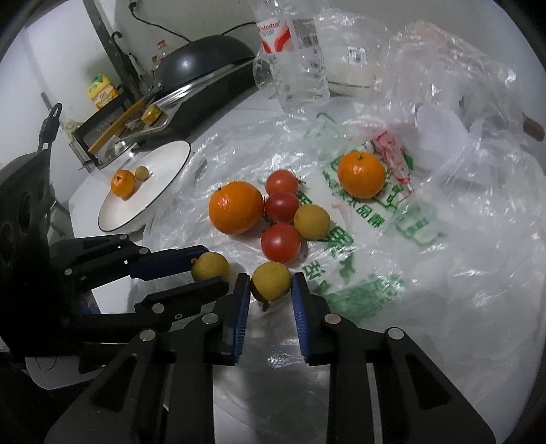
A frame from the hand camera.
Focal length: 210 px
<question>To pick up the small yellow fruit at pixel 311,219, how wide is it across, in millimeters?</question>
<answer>25 mm.</answer>
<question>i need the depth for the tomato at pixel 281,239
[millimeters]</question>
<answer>136 mm.</answer>
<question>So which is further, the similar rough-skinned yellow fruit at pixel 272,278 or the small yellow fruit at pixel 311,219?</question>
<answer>The small yellow fruit.</answer>
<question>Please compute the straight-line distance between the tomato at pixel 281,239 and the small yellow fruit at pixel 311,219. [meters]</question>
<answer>0.025 m.</answer>
